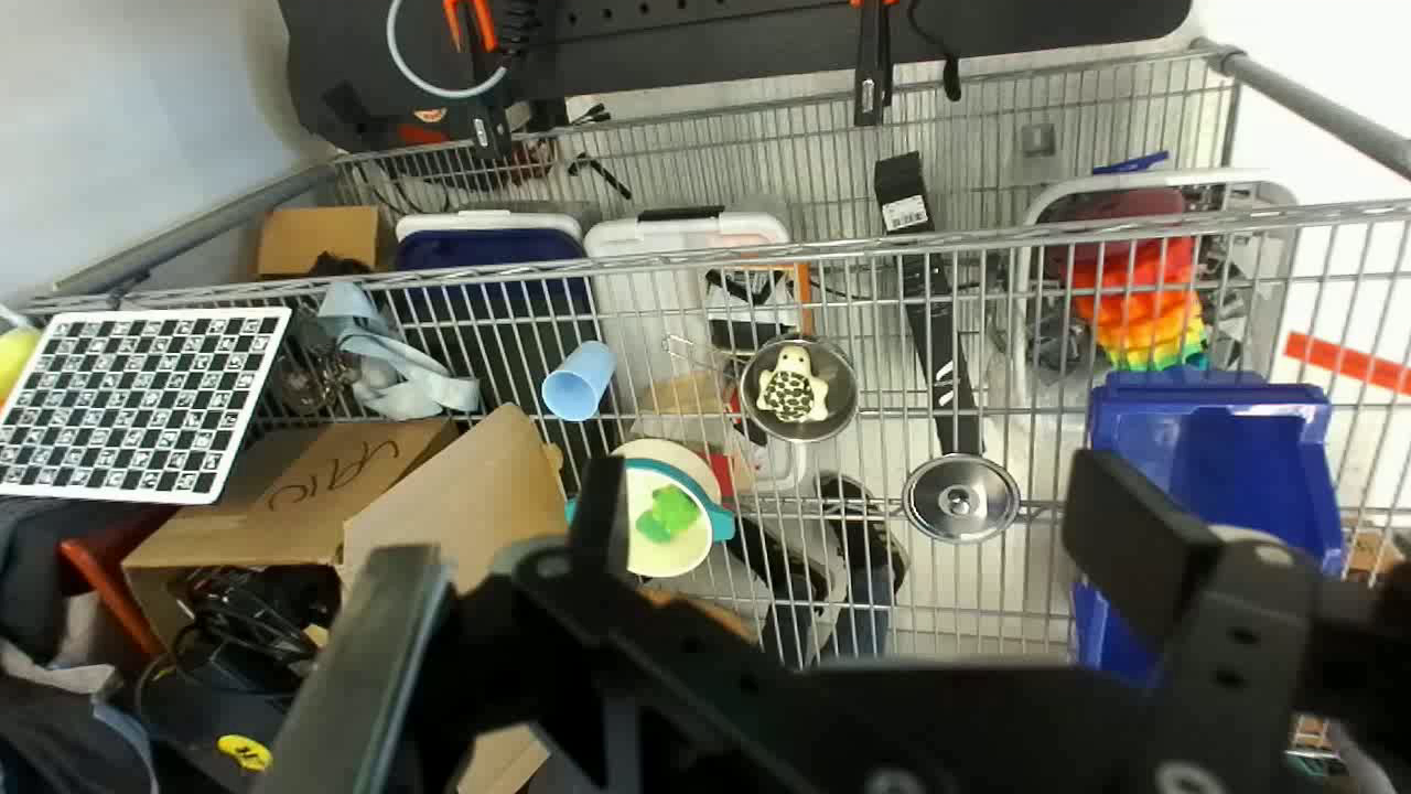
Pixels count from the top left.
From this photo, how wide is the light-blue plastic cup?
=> 1.8 in.
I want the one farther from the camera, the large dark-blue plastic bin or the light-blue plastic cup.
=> The light-blue plastic cup.
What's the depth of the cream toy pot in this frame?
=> 29.9 in.
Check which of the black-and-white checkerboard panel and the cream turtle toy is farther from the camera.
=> The black-and-white checkerboard panel.
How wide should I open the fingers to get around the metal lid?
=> 3.8 in.
